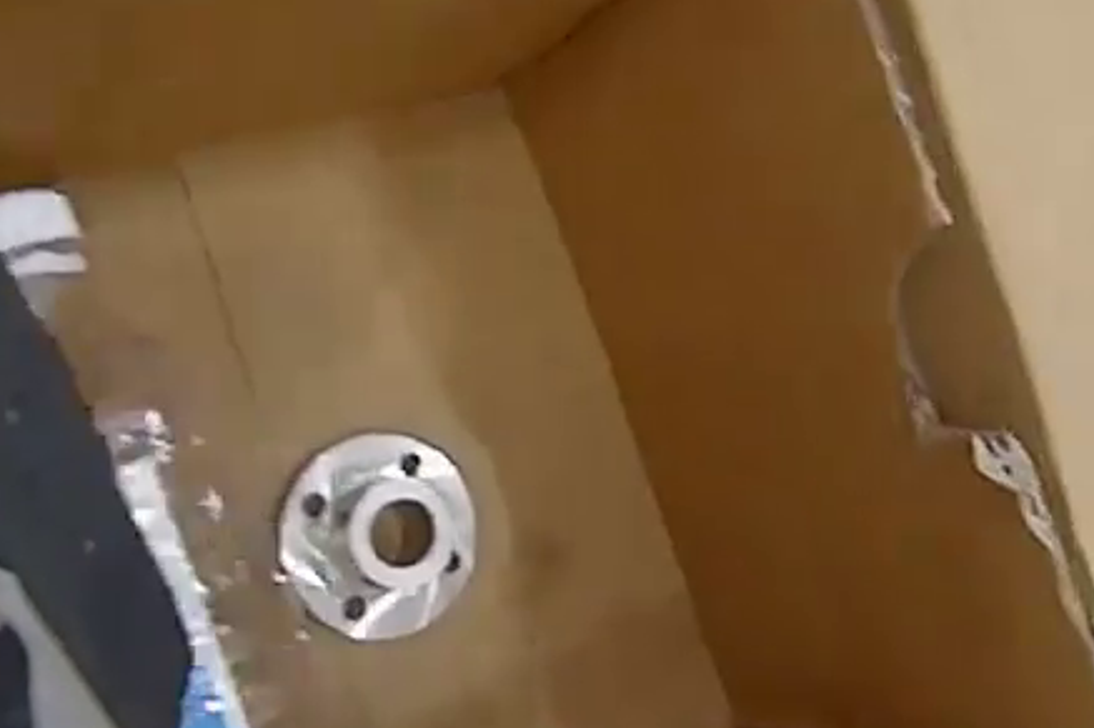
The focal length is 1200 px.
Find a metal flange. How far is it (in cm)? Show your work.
Position in the image: (371, 534)
Endpoints: (376, 434), (376, 641)
Span in pixels = 641 - 434 = 207 px
Real span ~ 5.6 cm
Distance from the camera = focal length * real span / span in pixels = 1200 * 5.6 / 207 = 32.5 cm
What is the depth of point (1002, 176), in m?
0.266
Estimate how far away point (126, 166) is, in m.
0.316
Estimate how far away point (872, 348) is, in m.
0.293
